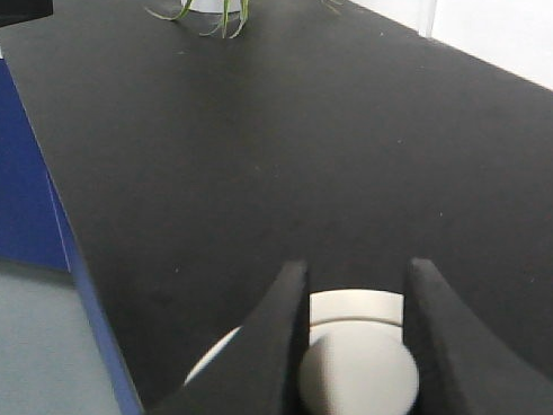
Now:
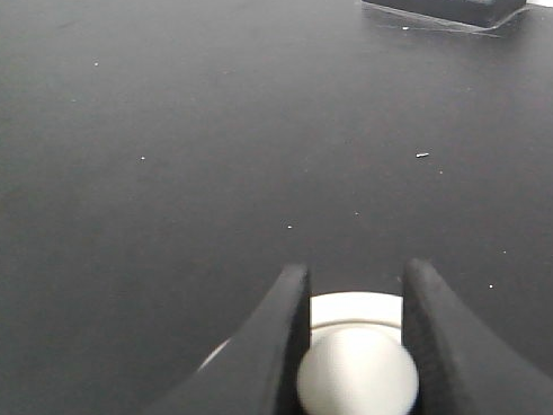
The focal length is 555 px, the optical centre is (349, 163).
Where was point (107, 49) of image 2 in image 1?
[403, 130]
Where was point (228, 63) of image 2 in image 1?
[483, 160]
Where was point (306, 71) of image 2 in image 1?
[537, 179]
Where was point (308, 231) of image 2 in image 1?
[542, 286]
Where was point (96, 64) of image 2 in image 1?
[398, 140]
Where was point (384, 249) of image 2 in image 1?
out of view
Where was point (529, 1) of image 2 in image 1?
out of view
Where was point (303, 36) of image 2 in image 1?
[534, 150]
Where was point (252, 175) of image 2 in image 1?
[507, 243]
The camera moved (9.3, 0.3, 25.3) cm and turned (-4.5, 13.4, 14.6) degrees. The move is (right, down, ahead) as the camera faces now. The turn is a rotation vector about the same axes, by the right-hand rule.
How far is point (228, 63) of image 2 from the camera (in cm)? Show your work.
Same point in image 1: (483, 160)
Lens distortion: small
Corrected for the turn = (483, 160) rotated by (4.5, -13.4, -14.6) degrees = (342, 101)
Parallax in x = 342 − 228 = 114 px
Pixels from centre = 342 − 349 = -7 px
Depth = (focal length × move right − pixels from centre × move ahead) / parallax = (555 × 9.3 − (-7) × 25.3) / 114 = (5161.5 − (-177.1)) / 114 = 5338.6 / 114 = 46.8 cm
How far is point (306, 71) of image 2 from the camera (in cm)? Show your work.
Same point in image 1: (537, 179)
Lens distortion: small
Corrected for the turn = (537, 179) rotated by (4.5, -13.4, -14.6) degrees = (395, 106)
Parallax in x = 395 − 306 = 89 px
Pixels from centre = 395 − 349 = 46 px
Depth = (focal length × move right − pixels from centre × move ahead) / parallax = (555 × 9.3 − 46 × 25.3) / 89 = (5161.5 − 1163.8) / 89 = 3997.7 / 89 = 44.9 cm
